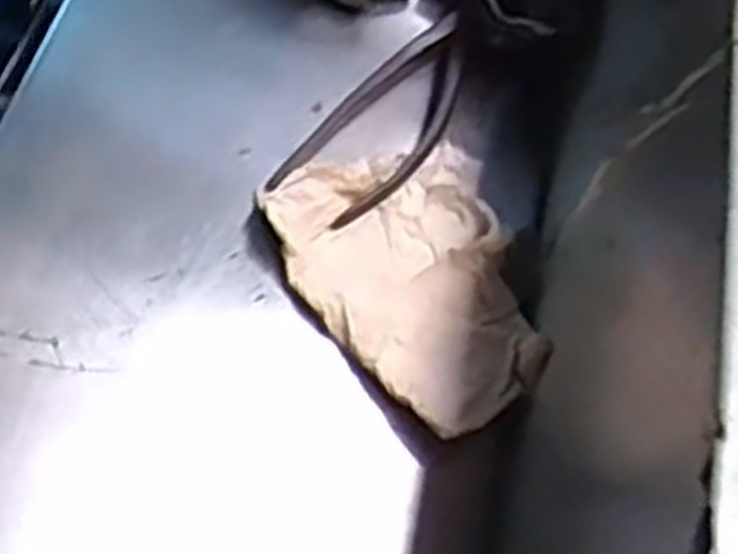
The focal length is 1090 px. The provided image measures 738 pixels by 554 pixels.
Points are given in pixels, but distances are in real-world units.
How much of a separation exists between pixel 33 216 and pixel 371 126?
0.495 ft

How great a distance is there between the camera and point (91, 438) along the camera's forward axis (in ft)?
1.271

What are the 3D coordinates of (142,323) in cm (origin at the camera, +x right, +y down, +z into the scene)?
(-8.6, 1.8, 40.6)

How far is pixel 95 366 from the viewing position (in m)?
0.391

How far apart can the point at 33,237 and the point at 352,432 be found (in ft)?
0.479

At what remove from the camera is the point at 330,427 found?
0.417 meters

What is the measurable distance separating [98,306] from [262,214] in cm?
7.5

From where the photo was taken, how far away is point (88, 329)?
0.399 meters

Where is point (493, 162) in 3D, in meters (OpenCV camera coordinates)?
(0.054, -0.051, 0.495)

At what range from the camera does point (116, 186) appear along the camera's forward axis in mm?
441

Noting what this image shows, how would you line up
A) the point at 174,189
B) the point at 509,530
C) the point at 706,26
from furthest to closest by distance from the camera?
the point at 174,189, the point at 509,530, the point at 706,26

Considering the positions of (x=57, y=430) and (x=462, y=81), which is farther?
(x=462, y=81)

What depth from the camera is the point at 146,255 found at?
426mm

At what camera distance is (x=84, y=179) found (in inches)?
17.32

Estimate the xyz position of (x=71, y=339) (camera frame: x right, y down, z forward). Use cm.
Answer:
(-11.0, 2.3, 39.4)

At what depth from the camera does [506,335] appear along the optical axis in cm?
42.8

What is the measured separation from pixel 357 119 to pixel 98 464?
0.623 ft

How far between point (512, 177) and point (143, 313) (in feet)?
0.590

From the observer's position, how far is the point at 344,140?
1.554 ft

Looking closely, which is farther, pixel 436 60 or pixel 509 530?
pixel 436 60

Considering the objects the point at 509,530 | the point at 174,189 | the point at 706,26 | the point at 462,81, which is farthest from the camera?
the point at 462,81

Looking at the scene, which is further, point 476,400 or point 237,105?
point 237,105

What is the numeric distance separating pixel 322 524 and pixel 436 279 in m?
0.107
